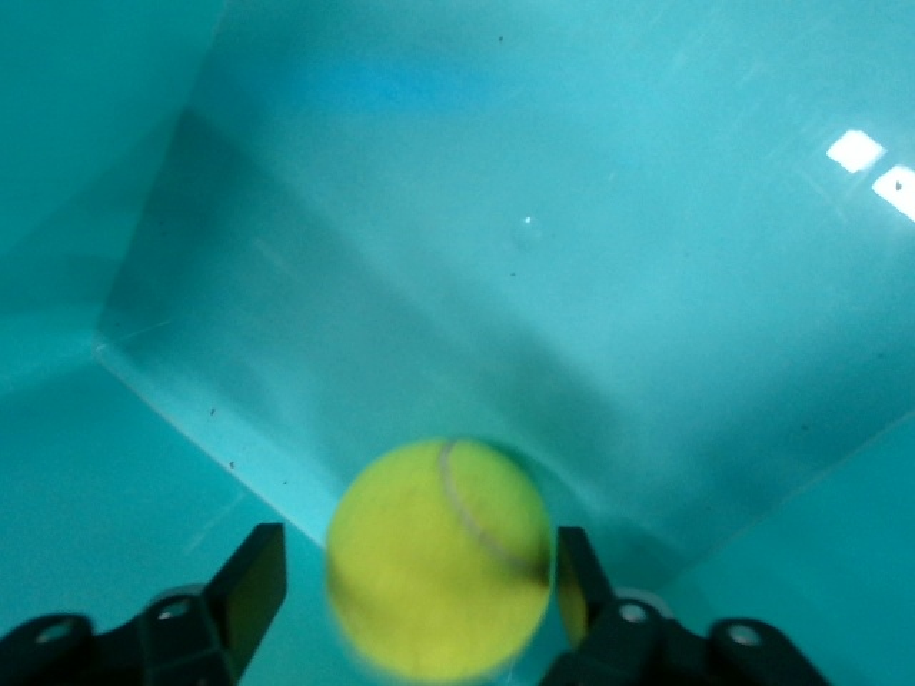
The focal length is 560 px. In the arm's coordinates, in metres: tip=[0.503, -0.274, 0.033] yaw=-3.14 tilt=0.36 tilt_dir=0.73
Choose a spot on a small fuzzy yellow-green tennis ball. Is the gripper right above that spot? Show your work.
Small fuzzy yellow-green tennis ball: at (439, 546)
Where the gripper would land: (424, 546)
Gap right in the picture: about 0.008 m
Gap up in the picture: about 0.010 m
Picture right, in the arm's axes = (cos(yaw), sin(yaw)) = (cos(-3.14), sin(-3.14)) = (-1.000, -0.002)
Picture up, in the arm's axes = (-sin(yaw), cos(yaw)) = (0.002, -1.000)
Move = gap right * picture right + gap up * picture up = 0.008 * (-1.000, -0.002) + 0.010 * (0.002, -1.000) = (-0.008, -0.010) m
Target = tip + move = (0.503, -0.274) + (-0.008, -0.010) = (0.495, -0.284) m
Distance to move = sqrt((-0.008)^2 + (-0.010)^2) = 0.013 m
Lined up (within 0.02 m)? 0.013 < 0.02, so yes
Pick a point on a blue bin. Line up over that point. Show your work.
Blue bin: at (598, 239)
Where the gripper would land: (424, 546)
Gap right in the picture: about 0.042 m
Gap up in the picture: about 0.088 m
Picture right, in the arm's axes = (cos(yaw), sin(yaw)) = (cos(-3.14), sin(-3.14)) = (-1.000, -0.002)
Picture up, in the arm's axes = (-sin(yaw), cos(yaw)) = (0.002, -1.000)
Move = gap right * picture right + gap up * picture up = 0.042 * (-1.000, -0.002) + 0.088 * (0.002, -1.000) = (-0.042, -0.088) m
Target = tip + move = (0.503, -0.274) + (-0.042, -0.088) = (0.461, -0.362) m
Distance to move = sqrt((-0.042)^2 + (-0.088)^2) = 0.098 m
Lined up to begin with (within 0.02 m)? 0.098 >= 0.02, so no
